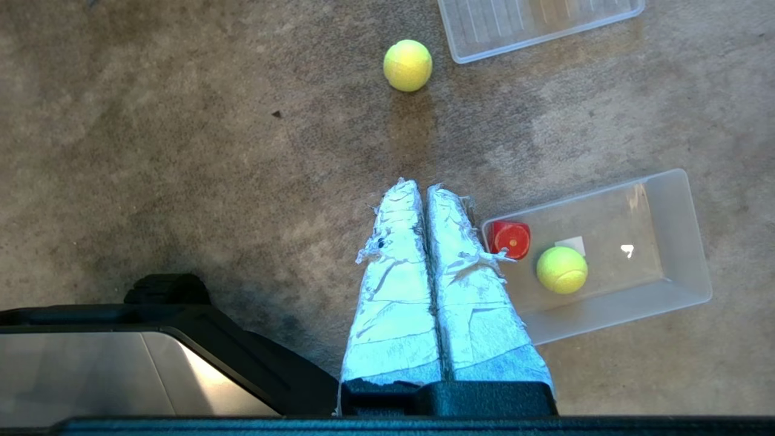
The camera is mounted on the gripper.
Give me the width of the loose tennis ball, please. Tell me briefly.
Answer:
About 2.5in.
How broad is the red die? Tell me briefly.
Answer:
Probably around 2.3in.
How far is the loose tennis ball from where the picture was taken? Answer in a sentence.
Answer:
I'd estimate 19.8in.
Along the viewing direction, how far away is the red die? Answer in a sentence.
Answer:
The depth is 20.4in.
